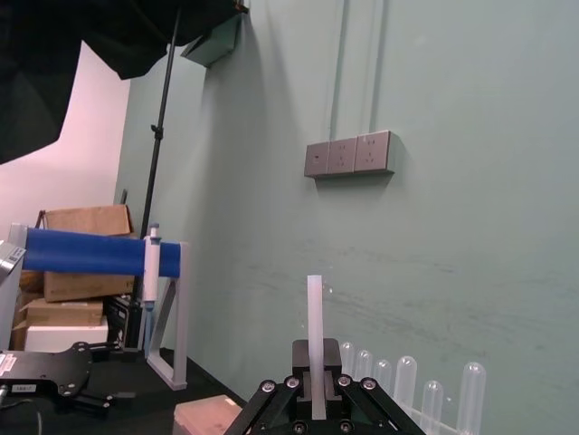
Question: How far does the camera sit from point (120, 324)? Round it.
Answer: 64 inches.

Question: From this vantage point, how far off is point (470, 265)? Round it.
Answer: 25 inches.

Question: Checking: how far is point (374, 118) from my camera right now? Round it.
Answer: 33 inches.

Question: Could you estimate how much farther point (50, 181) is from the camera than point (90, 24)? Round it.
Answer: 44 inches.

Question: Determine whether point (159, 183) is located at a distance greater than 50 inches from the camera.
Answer: Yes.

Question: Distance of point (470, 265) relative to point (50, 181)? Round it.
Answer: 98 inches.

Question: Where along the depth axis is point (530, 238), counting from the camera? Round it.
Answer: 23 inches.

